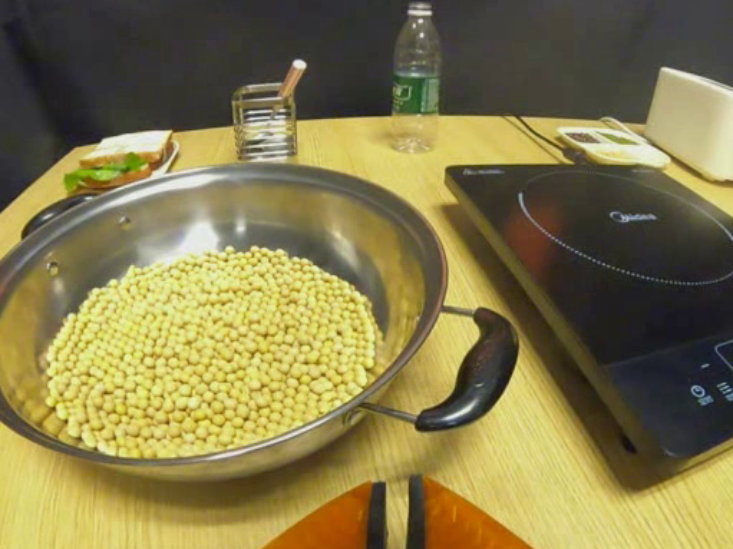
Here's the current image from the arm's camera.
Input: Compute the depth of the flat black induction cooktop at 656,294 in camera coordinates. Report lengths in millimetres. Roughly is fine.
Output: 257mm
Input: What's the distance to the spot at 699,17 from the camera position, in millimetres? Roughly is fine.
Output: 693mm
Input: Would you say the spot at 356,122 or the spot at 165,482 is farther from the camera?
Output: the spot at 356,122
